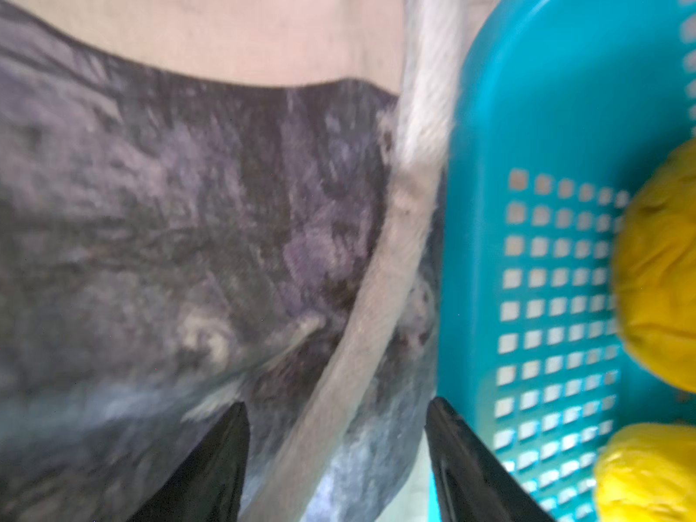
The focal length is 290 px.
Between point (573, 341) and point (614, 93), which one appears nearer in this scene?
point (614, 93)

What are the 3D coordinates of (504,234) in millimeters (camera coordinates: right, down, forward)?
(53, -9, 101)

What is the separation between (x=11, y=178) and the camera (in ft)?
0.215

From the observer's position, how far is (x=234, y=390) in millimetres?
91

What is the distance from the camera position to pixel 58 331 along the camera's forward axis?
0.070 metres

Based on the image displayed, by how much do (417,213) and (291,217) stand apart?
43mm

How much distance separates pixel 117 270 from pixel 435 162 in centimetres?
10.1

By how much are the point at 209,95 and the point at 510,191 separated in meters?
0.100

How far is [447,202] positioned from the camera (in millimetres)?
102

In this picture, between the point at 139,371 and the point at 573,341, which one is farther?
the point at 573,341

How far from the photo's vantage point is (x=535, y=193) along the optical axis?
106 mm

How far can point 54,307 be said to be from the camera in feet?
0.229

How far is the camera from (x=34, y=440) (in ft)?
0.228

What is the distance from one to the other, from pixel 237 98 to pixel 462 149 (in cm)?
7.3

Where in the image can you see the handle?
(382, 279)

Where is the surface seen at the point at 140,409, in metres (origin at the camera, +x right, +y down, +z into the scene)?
(-0.057, 0.038, 0.079)

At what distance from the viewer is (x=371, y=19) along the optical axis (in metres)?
0.097

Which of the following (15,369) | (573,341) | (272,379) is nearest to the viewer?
(15,369)
